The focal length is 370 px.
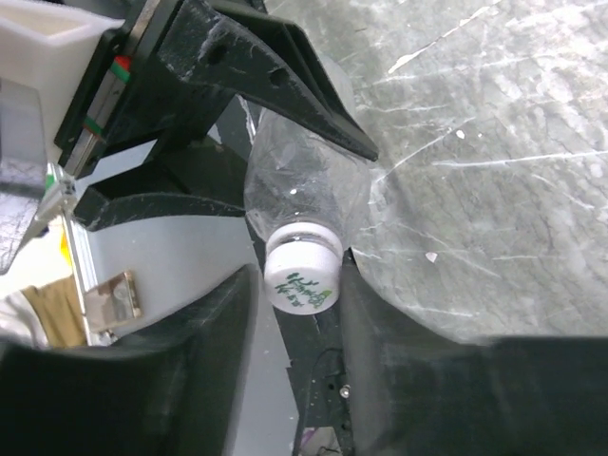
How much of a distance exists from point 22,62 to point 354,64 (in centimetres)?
31.6

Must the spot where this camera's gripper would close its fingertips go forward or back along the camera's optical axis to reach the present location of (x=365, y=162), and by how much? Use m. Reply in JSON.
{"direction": "forward", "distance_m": 0.045}

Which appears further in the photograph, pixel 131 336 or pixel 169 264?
pixel 169 264

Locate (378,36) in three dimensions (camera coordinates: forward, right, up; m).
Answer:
(0.350, 0.064, 0.179)

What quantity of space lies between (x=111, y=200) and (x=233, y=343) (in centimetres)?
8.0

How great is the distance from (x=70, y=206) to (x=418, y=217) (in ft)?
2.191

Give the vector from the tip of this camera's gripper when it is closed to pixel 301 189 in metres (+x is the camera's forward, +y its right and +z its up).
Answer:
(0.007, 0.001, 0.034)

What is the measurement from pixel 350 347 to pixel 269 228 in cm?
7.4

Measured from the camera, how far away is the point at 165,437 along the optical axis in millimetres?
63

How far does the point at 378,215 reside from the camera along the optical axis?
35.5cm

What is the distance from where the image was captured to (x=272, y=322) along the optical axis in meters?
0.427

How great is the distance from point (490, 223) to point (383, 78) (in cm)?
16.4

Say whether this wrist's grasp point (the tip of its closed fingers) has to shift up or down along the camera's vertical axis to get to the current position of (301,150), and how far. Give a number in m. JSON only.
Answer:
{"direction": "up", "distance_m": 0.052}

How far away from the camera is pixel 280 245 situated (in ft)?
0.466

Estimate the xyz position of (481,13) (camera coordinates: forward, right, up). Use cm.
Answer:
(30.0, 13.8, 17.2)

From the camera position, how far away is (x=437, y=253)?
325 millimetres

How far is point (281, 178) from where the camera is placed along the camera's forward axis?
0.163 meters

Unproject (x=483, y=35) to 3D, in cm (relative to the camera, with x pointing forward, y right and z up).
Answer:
(29.9, 13.9, 15.4)

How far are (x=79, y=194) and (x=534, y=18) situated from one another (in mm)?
731

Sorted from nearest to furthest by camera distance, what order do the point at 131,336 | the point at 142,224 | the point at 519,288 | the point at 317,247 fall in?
the point at 131,336
the point at 317,247
the point at 519,288
the point at 142,224

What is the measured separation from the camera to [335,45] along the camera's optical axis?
376mm

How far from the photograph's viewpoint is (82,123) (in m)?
0.130

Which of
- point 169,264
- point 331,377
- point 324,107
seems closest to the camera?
point 324,107

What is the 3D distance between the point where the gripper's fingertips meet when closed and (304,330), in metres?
0.269

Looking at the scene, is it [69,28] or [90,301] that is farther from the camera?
[90,301]

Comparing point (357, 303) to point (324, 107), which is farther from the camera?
point (324, 107)

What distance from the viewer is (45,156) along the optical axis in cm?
8.6
